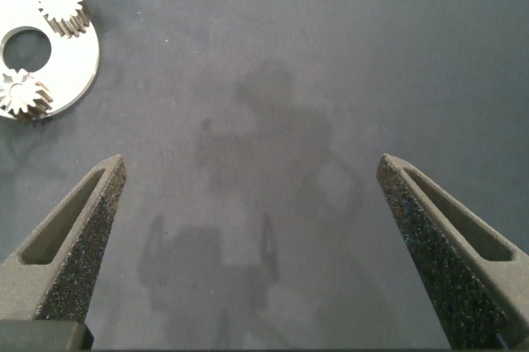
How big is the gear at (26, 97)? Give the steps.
Physical size ≈ 4.5 cm
Edge pixels: (3, 83), (46, 110)
Apparent size = sqrt((46 - 3)^2 + (110 - 83)^2) = 51 px
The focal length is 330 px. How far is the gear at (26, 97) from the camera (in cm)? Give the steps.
Distance = focal length * physical size / apparent size = 330 * 4.5 / 51 = 29.1 cm
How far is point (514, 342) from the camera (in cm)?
6.4
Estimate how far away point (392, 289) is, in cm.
32.6
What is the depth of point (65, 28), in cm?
31.4
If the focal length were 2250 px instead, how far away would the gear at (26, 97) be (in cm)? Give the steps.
Distance = focal length * physical size / apparent size = 2250 * 4.5 / 51 = 198.5 cm
